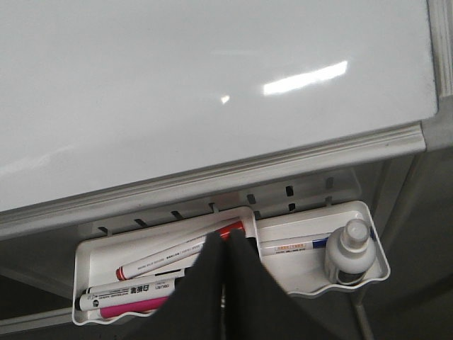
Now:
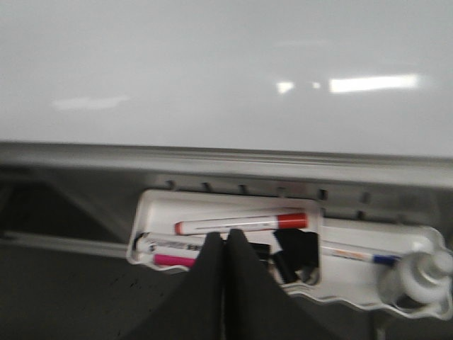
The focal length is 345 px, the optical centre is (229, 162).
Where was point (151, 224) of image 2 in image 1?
[92, 278]
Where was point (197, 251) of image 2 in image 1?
[142, 291]
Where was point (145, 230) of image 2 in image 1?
[88, 285]
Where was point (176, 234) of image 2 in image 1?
[119, 280]
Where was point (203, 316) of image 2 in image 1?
on the gripper
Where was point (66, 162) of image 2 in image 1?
out of view
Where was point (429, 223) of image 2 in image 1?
[354, 197]
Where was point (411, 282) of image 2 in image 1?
[341, 258]
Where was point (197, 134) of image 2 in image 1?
[95, 177]
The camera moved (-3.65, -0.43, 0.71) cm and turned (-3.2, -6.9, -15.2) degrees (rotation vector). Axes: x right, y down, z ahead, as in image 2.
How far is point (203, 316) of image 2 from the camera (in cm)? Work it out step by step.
In image 1: it moves with the camera, so can't triangulate
Depth ≈ 6.8 cm
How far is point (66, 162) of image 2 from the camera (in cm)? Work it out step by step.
In image 1: out of view, so can't triangulate
Depth ≈ 25.5 cm
